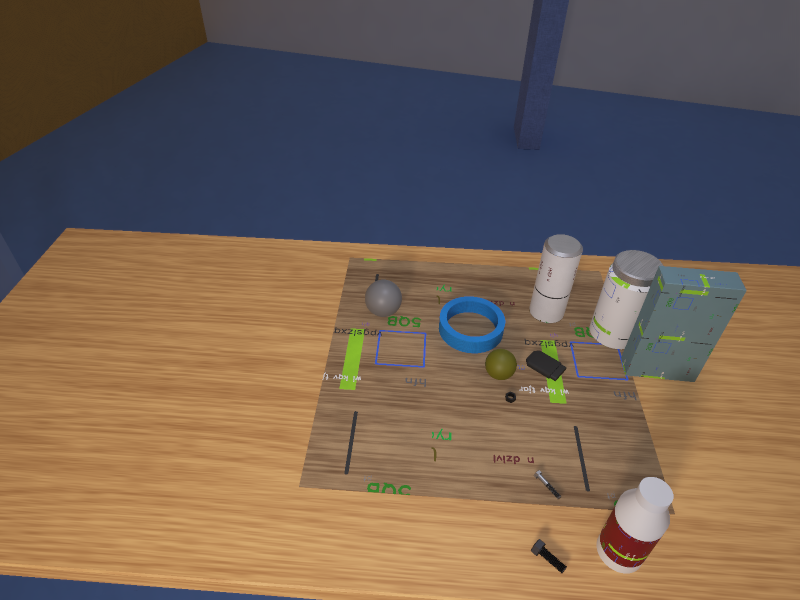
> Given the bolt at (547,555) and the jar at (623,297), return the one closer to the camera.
The bolt is closest.
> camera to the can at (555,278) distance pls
Close to 0.795m.
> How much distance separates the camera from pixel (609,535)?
0.569m from the camera.
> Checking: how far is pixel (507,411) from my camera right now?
Estimated at 0.735m.
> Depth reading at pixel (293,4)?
It's 4.023m away.
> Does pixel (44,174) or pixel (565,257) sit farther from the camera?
The more distant is pixel (44,174).
